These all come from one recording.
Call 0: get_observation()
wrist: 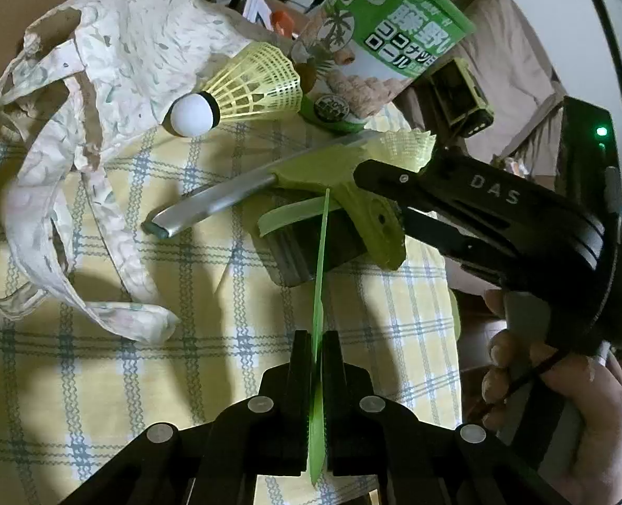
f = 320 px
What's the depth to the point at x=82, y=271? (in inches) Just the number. 4.8
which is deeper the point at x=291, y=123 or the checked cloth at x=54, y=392 point at x=291, y=123
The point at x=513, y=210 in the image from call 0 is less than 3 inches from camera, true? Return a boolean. False
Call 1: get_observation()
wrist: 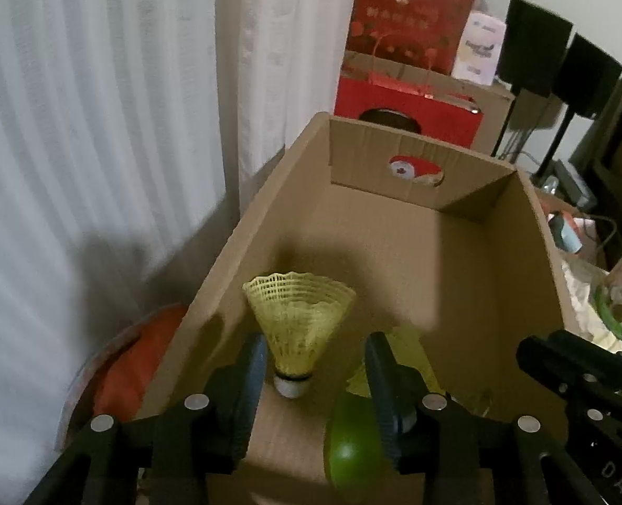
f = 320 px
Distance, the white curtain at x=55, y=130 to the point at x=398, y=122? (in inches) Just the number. 20.8
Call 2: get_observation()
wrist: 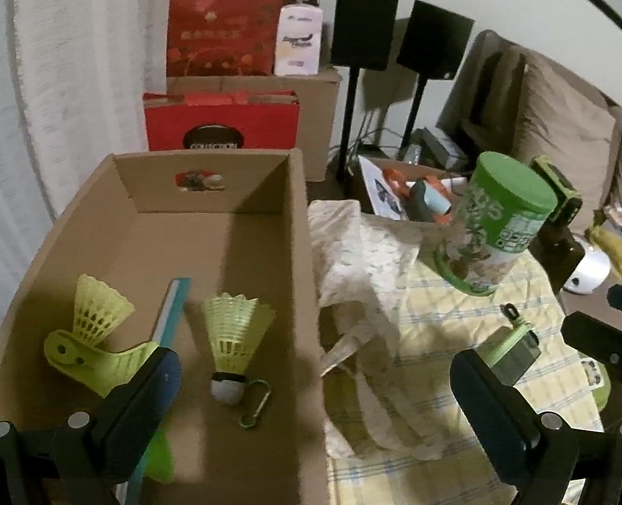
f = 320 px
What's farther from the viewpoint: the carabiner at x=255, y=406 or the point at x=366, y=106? point at x=366, y=106
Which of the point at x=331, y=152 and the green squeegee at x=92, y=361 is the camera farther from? point at x=331, y=152
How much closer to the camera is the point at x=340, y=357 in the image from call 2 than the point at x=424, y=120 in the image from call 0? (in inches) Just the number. 12.5
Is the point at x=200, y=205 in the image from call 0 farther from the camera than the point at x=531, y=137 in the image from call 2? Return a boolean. False
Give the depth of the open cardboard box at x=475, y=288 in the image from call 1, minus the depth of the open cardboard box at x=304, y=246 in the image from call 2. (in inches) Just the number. 2.0
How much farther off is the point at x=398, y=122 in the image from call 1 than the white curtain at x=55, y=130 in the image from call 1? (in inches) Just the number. 14.0
